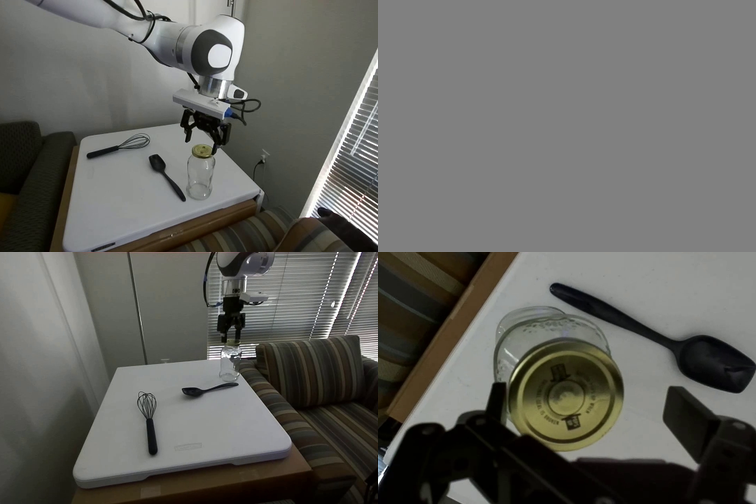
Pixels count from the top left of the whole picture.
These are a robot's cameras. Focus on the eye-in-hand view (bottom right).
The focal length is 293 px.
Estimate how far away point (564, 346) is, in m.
0.15
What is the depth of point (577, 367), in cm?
15.7
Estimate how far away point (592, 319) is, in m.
0.33
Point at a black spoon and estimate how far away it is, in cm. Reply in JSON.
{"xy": [690, 353], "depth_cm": 33.7}
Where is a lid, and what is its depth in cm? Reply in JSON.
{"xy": [566, 398], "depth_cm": 15.9}
